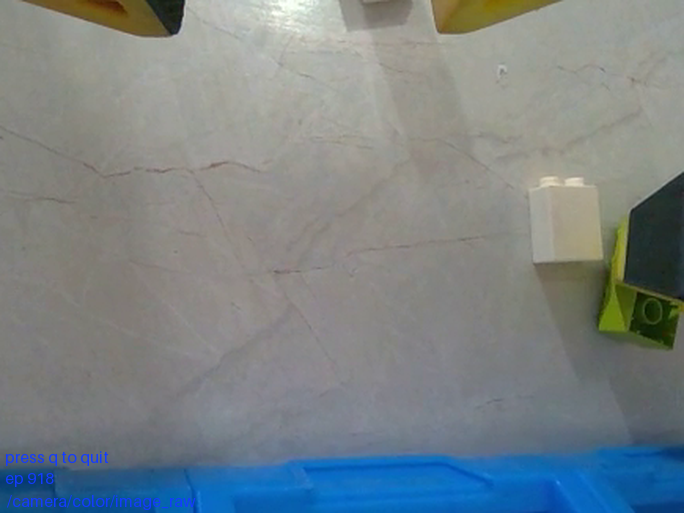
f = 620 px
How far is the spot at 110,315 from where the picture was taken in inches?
10

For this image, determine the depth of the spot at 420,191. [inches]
12

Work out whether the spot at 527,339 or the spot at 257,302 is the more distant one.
spot at 527,339

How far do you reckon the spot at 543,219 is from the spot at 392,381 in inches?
4

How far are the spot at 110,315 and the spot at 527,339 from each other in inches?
8

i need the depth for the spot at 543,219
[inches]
12

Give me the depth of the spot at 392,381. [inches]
11

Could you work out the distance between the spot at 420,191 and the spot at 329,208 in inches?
2

